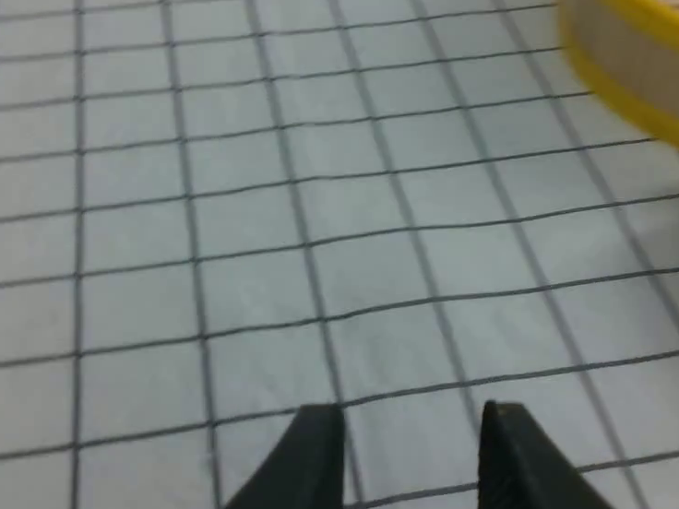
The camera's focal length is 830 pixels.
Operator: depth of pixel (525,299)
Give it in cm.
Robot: approx. 34.8 centimetres
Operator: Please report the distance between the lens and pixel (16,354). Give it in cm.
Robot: approx. 33.4 centimetres
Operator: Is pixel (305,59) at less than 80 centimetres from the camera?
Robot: yep
